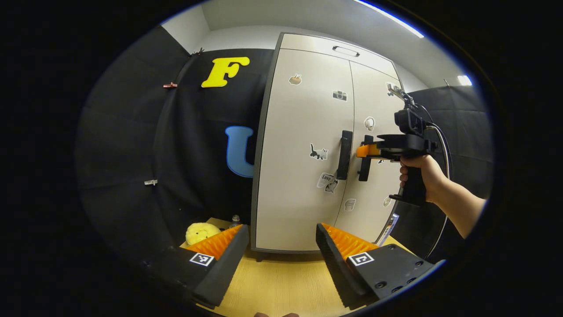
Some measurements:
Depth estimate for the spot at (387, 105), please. That's 35.2cm.
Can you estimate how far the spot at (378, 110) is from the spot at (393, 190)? Straight line: 32.5cm.
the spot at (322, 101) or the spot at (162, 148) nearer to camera The spot at (322, 101) is nearer.
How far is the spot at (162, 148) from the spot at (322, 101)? ~96.4cm
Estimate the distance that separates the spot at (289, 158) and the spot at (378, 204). Roughly 36.7cm.
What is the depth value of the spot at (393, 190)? Maybe 37.8cm.
